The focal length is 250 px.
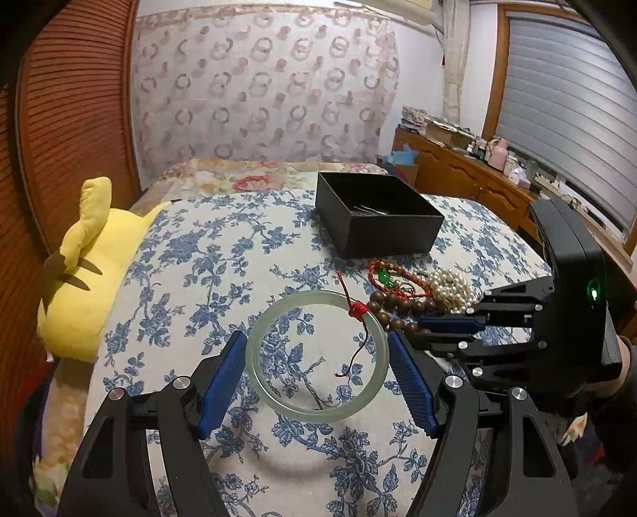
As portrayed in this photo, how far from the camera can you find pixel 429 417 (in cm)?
6.2

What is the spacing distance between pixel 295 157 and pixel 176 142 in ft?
3.545

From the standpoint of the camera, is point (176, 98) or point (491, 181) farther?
point (176, 98)

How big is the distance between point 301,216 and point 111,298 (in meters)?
0.391

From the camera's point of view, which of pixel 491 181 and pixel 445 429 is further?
pixel 491 181

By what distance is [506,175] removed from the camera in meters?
1.224

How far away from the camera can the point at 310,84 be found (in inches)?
63.00

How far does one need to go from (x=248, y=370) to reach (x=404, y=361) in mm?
73

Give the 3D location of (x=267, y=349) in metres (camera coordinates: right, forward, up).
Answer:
(-0.039, 0.180, -0.061)

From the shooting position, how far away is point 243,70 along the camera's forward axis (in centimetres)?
138.5

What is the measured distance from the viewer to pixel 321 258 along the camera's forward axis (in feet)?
0.884

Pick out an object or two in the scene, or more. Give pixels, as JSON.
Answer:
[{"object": "black box", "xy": [378, 215]}, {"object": "pale green jade bangle", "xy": [316, 413]}]

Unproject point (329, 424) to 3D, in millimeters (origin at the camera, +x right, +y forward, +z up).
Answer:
(7, 140, -102)

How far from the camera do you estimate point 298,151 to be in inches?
78.35

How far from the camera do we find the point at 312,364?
0.175 m

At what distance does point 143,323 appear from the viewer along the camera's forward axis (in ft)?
0.582

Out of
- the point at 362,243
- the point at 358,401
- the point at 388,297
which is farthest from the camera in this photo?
the point at 362,243

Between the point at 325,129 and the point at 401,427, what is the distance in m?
2.227
